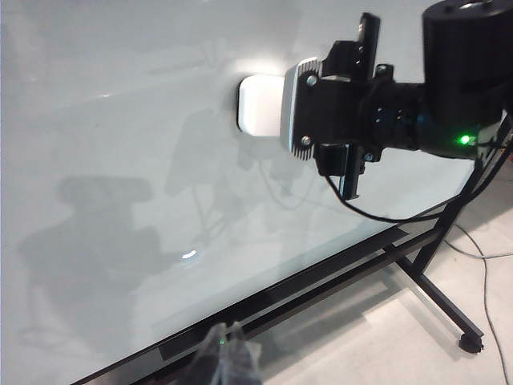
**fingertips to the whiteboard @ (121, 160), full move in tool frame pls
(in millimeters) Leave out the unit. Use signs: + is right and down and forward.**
[-135, 69, 268]

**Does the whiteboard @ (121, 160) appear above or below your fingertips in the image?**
Above.

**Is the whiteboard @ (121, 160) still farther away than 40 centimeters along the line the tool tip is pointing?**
No.

